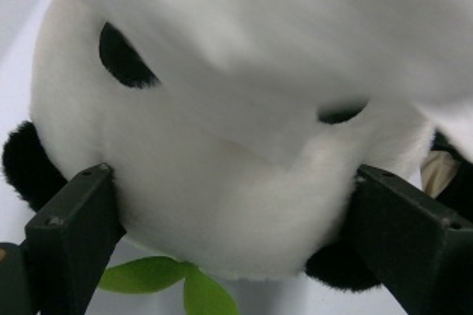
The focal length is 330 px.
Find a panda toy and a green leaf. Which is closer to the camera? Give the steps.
Panda toy: pixel (232, 88), depth ~ 6.9 cm
Green leaf: pixel (146, 275), depth ~ 12.2 cm
Compare the depths: 6.9 < 12.2
Closer to the camera: panda toy
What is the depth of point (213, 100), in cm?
7.2
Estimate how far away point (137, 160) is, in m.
0.087
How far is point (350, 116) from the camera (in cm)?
7.8
